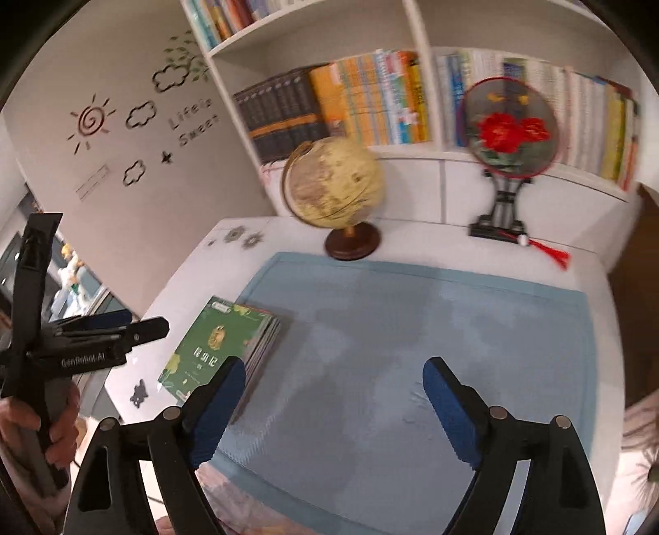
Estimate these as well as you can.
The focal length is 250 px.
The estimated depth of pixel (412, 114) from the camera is 0.42 meters.
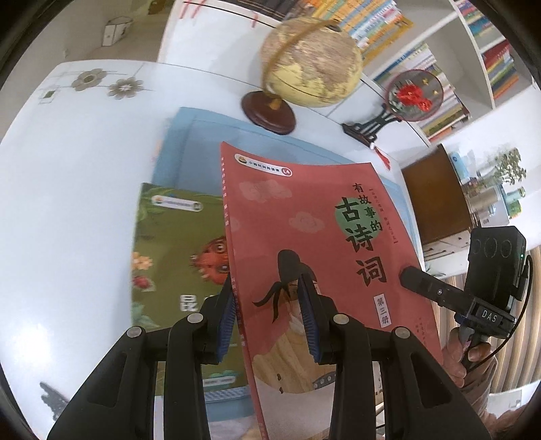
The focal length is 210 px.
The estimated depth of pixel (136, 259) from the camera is 0.16 meters.
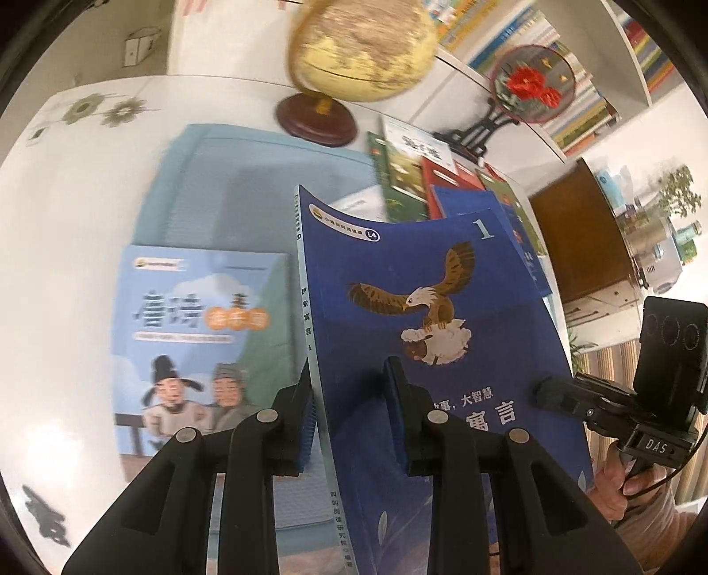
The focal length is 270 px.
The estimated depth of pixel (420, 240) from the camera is 0.18 meters.
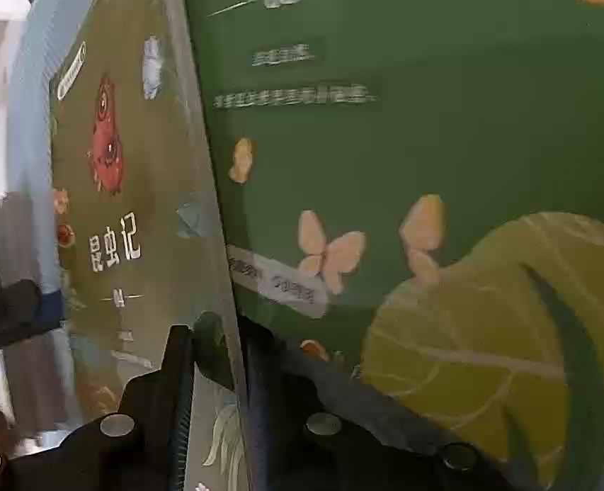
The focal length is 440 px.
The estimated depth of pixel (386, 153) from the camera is 0.08 meters.
